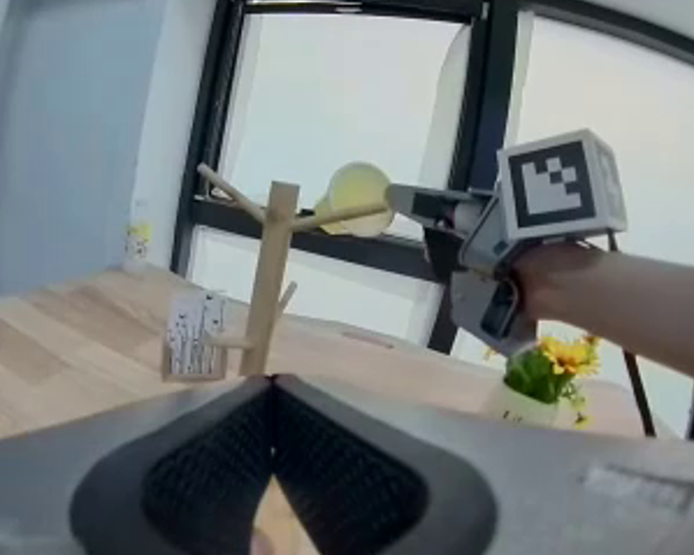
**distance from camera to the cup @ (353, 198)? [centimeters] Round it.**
Roughly 33 cm.

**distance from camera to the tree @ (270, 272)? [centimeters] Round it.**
Roughly 25 cm.

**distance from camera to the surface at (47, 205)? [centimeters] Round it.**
Roughly 89 cm.

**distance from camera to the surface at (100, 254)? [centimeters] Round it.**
Roughly 90 cm.

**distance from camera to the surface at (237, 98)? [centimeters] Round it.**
Roughly 106 cm.

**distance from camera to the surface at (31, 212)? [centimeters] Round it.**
Roughly 91 cm.

